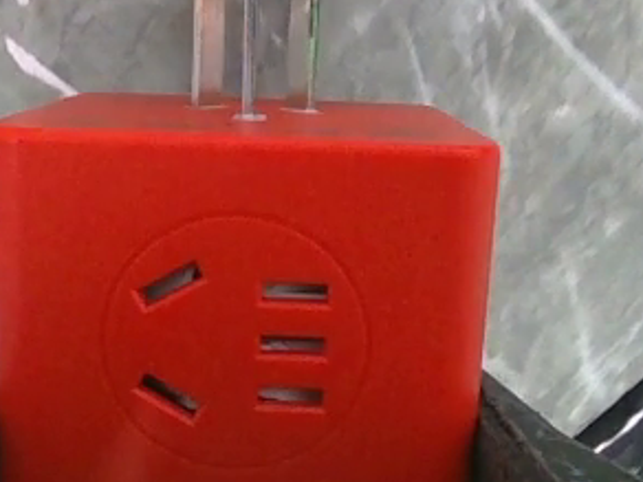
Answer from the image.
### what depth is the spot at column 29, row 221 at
Somewhere near 4.4 inches.

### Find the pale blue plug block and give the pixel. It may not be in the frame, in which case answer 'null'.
null

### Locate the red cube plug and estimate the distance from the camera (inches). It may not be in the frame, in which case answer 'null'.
column 241, row 318, 4.5 inches

